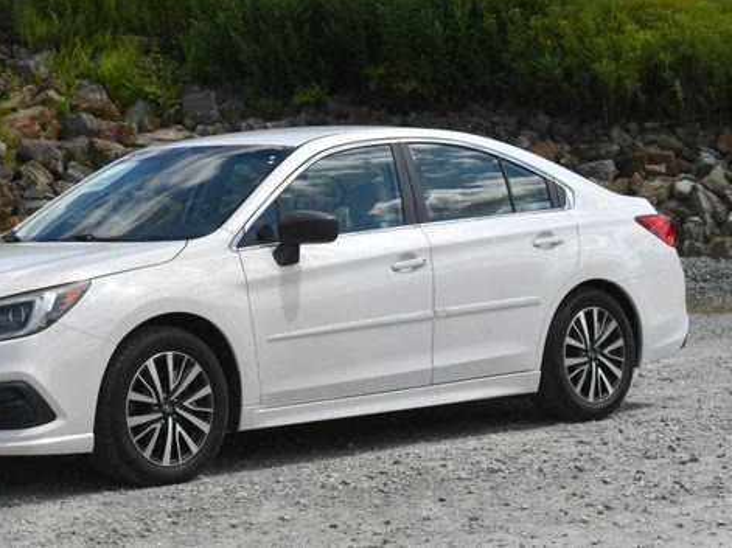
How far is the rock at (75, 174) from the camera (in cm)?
2093.8
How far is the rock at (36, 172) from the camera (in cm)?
2059.4
